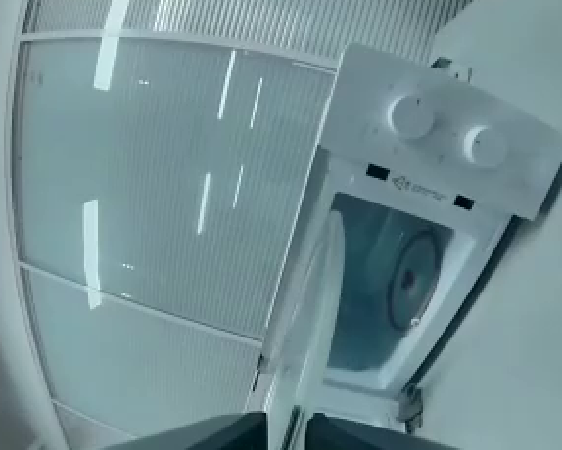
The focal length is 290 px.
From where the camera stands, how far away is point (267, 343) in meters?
0.40

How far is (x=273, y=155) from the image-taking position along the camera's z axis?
3.308 feet

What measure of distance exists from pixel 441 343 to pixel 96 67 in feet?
4.51

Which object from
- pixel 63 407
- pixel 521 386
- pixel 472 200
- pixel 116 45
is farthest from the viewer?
pixel 63 407

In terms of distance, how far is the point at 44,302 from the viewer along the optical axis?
4.318ft

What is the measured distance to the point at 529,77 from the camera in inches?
12.74

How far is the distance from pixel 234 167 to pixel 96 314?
1.00m

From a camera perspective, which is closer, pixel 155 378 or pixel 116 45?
pixel 116 45

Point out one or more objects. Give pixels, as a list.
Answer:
- plate [302, 337]

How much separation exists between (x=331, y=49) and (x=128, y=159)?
0.82m

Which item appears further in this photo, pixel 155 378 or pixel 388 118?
pixel 155 378

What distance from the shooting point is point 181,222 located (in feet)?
3.63

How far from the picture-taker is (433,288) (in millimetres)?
375

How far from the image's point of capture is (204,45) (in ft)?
3.09

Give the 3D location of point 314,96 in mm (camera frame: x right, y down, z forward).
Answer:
(107, -422, 948)

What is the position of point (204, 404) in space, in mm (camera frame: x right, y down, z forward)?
(-403, 916, 1332)

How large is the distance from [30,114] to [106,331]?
1082mm

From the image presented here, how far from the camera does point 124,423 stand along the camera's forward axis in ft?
4.88
